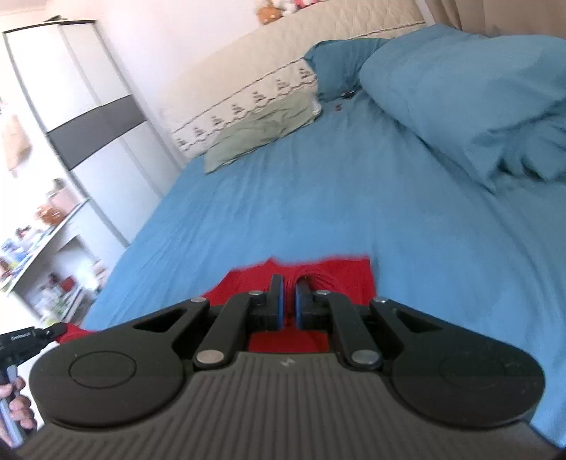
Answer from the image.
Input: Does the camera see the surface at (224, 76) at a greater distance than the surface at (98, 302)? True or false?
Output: true
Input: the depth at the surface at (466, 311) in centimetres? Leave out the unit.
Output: 25.7
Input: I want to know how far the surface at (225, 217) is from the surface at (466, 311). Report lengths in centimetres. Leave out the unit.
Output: 72.2
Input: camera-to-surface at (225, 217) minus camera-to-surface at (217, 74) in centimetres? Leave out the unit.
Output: -49.2
